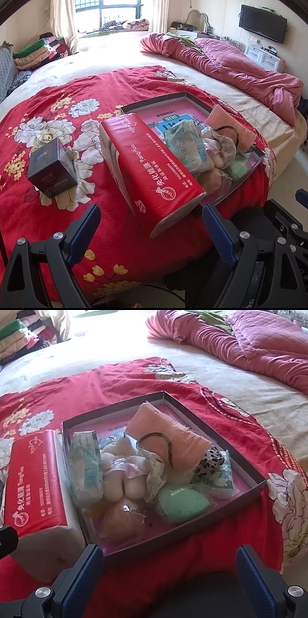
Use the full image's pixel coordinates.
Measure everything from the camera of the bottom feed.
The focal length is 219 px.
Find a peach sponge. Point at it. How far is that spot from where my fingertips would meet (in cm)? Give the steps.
Where the fingertips would meet: pixel (173, 550), depth: about 12.9 cm
Peach sponge: pixel (122, 520), depth: about 21.6 cm
Forward = object depth - fingertip depth = 21.6 - 12.9 = 8.7 cm
Right of the fingertips: about -5.0 cm
Down from the fingertips: about -0.5 cm
Total distance = sqrt(forward^2 + right^2 + down^2) = sqrt(8.7^2 + (-5.0)^2 + (-0.5)^2) = 10.0 cm
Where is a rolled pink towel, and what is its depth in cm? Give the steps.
Location: (175, 439)
Opposite edges: (157, 455), (178, 421)
Size in the image = sqrt((178 - 157)^2 + (455 - 421)^2) = 40 px
Physical size: about 4.3 cm
Distance from the camera = focal length * physical size / size in the image = 219 * 4.3 / 40 = 23.5 cm
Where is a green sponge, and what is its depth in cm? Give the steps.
Location: (181, 503)
Opposite edges: (163, 486), (194, 517)
Size in the image = sqrt((194 - 163)^2 + (517 - 486)^2) = 44 px
Physical size: about 4.7 cm
Distance from the camera = focal length * physical size / size in the image = 219 * 4.7 / 44 = 23.4 cm
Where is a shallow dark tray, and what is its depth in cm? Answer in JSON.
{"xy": [227, 450], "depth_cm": 31.0}
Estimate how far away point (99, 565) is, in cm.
11.0
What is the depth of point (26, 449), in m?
0.238
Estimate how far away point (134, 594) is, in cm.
21.8
